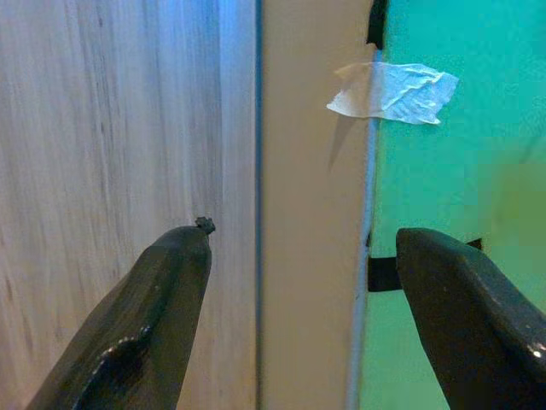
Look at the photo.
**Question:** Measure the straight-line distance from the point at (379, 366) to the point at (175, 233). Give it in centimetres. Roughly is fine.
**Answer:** Approx. 15 cm

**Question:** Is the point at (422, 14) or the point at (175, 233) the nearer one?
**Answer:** The point at (175, 233)

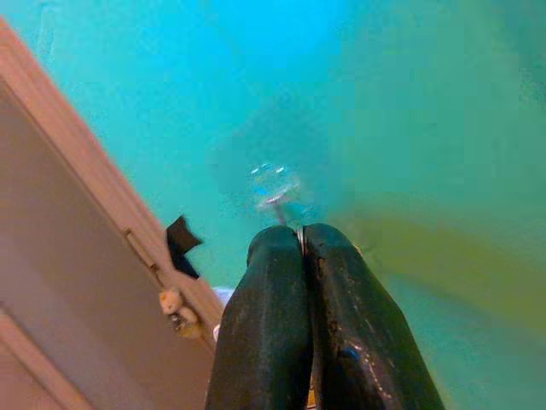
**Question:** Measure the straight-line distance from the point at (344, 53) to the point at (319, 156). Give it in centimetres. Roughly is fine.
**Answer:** Approx. 3 cm

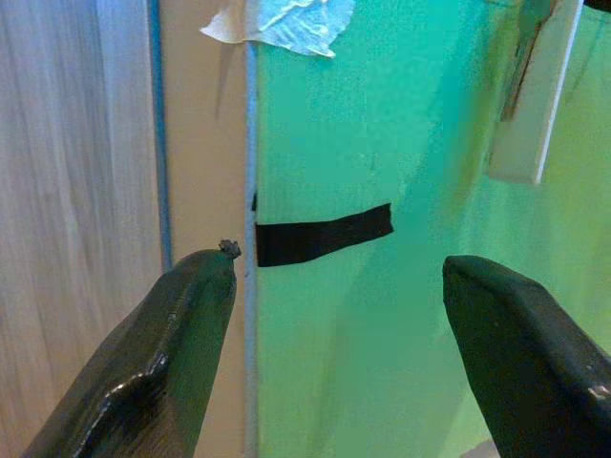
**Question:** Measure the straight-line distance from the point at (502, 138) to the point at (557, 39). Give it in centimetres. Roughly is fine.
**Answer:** Approx. 5 cm

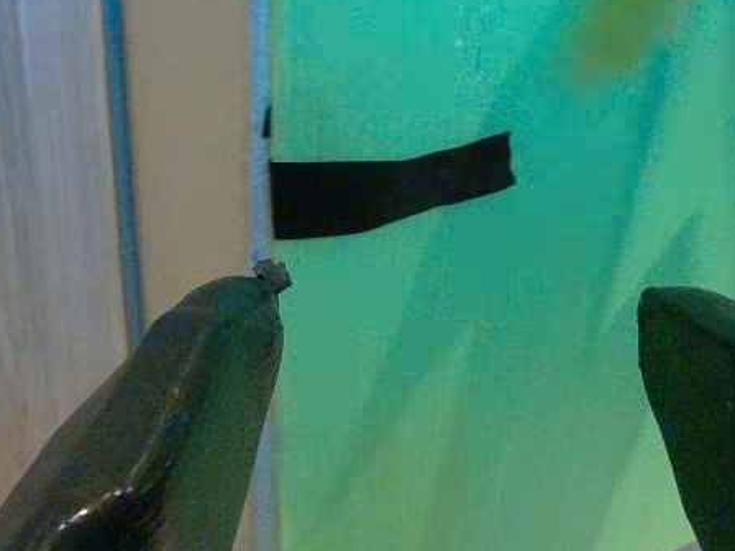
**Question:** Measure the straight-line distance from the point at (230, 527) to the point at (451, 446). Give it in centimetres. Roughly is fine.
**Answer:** Approx. 13 cm

